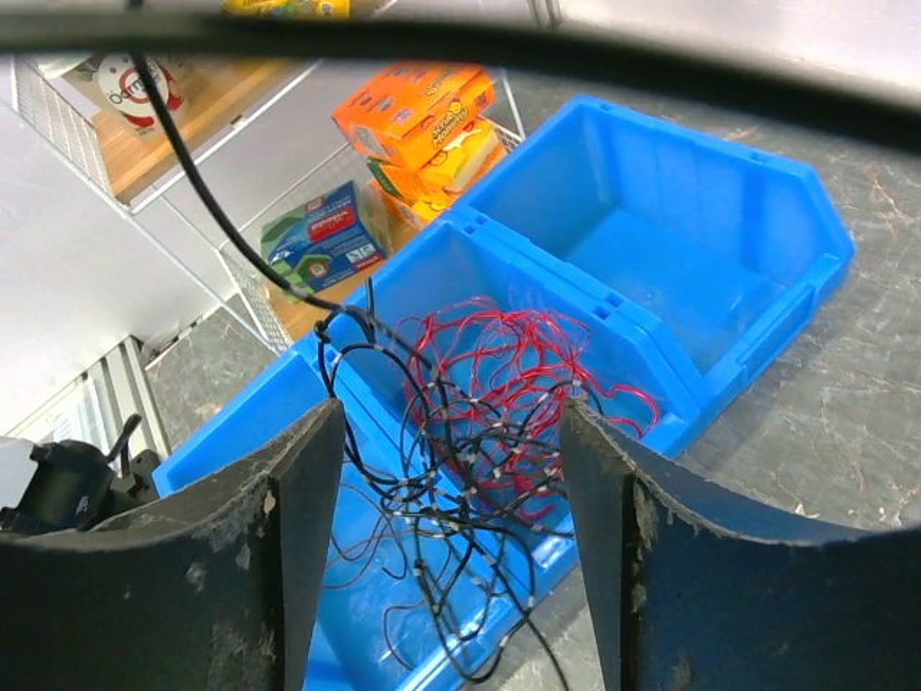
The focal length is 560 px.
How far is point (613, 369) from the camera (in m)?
0.380
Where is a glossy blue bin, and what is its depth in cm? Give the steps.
Location: (708, 238)
Opposite edges: (547, 123), (802, 329)
Apparent span = sqrt((802 - 547)**2 + (329 - 123)**2) = 328 px
Real span ~ 24.8 cm
Distance = focal length * real span / apparent span = 560 * 24.8 / 328 = 42.3 cm
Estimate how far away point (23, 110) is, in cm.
33.2
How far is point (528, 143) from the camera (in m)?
0.459
